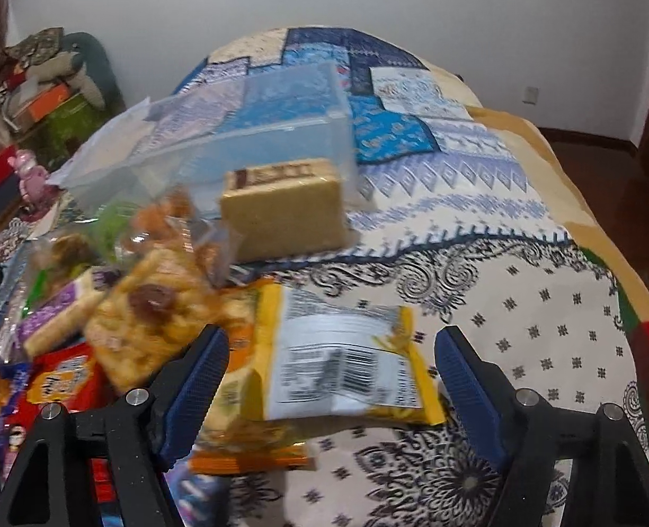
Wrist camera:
Query: Which one's nearer, the spot at <451, 231> or the spot at <376, 517>?
A. the spot at <376, 517>
B. the spot at <451, 231>
Result: A.
Query: Tell me the distance between the spot at <376, 517> and the spot at <113, 238>.
A. 59.4 inches
B. 32.4 inches
C. 9.6 inches
D. 17.7 inches
Result: C.
Query: What is the distance between the camera and the spot at <537, 372>?
A. 2.5 inches
B. 5.1 inches
Result: B.
